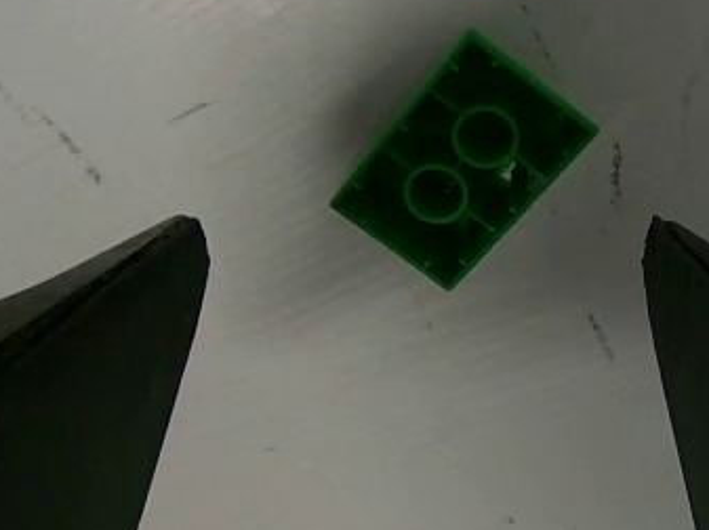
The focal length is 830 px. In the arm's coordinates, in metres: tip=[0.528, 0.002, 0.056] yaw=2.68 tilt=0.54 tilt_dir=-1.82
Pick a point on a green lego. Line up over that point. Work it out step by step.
Green lego: at (484, 137)
Spot straight below the gripper: (441, 196)
Error right in the image ≈ 0.009 m
Error up in the image ≈ 0.013 m
Image right, in the arm's axes = (cos(yaw), sin(yaw)) = (cos(2.68), sin(2.68)) = (-0.895, 0.445)
Image up, in the arm's axes = (-sin(yaw), cos(yaw)) = (-0.445, -0.895)
Move = error right * image right + error up * image up = 0.009 * (-0.895, 0.445) + 0.013 * (-0.445, -0.895) = (-0.014, -0.008) m
Goal = tip + move = (0.528, 0.002) + (-0.014, -0.008) = (0.514, -0.006) m
Distance to move = sqrt((-0.014)^2 + (-0.008)^2) = 0.016 m
Lined up to begin with (within 0.02 m)? 0.016 < 0.02, so yes
